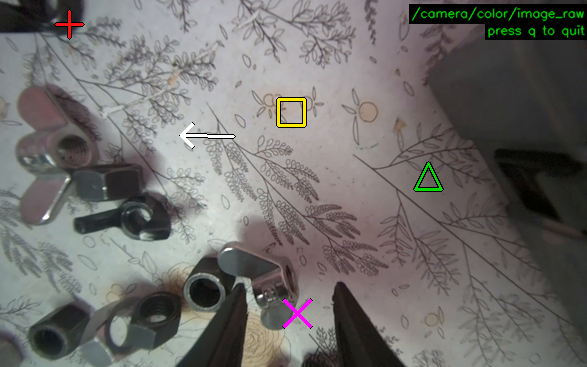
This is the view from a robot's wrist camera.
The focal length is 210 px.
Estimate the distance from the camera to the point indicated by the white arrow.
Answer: 9.6 cm
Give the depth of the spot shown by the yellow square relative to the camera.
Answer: 9.3 cm
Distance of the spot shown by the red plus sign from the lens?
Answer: 8.6 cm
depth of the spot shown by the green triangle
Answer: 9.7 cm
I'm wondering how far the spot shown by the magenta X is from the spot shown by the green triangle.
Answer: 9.3 cm
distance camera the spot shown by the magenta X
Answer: 11.1 cm
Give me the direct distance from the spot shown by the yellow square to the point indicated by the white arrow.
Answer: 5.2 cm
